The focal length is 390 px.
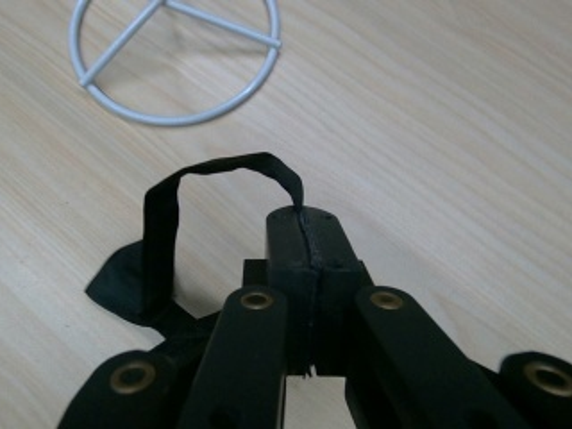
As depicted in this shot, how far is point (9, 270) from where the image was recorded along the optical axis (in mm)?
207

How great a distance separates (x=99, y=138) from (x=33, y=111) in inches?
1.86

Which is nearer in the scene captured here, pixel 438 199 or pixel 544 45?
pixel 438 199

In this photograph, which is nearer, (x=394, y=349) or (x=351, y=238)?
(x=394, y=349)

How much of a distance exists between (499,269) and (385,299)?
181mm

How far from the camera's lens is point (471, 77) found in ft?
0.837

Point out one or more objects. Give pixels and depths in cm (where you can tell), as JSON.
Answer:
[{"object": "strap", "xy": [168, 210]}, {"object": "bow", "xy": [124, 286], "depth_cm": 20.2}]

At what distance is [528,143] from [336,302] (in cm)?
22.3

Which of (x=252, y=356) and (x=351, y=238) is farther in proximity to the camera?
(x=351, y=238)

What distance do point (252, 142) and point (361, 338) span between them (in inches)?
7.06

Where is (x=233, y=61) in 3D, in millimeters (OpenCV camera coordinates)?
(-34, -98, 247)

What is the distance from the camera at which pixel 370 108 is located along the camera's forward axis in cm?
24.6

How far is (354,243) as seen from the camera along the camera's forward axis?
0.224m

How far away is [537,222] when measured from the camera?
0.234 m

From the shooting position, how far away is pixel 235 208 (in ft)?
0.735

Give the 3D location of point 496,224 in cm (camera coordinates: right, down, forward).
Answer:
(12.2, 0.6, 23.2)

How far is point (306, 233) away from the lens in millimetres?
104

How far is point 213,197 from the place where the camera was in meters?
0.225
